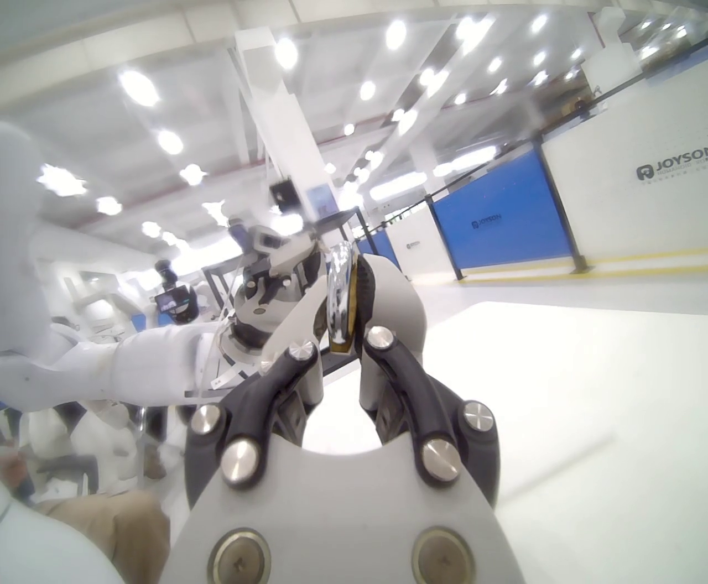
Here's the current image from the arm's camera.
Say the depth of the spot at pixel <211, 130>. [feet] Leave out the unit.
14.7
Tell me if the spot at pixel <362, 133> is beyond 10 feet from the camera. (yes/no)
yes
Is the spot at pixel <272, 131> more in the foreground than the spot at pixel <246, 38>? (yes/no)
no
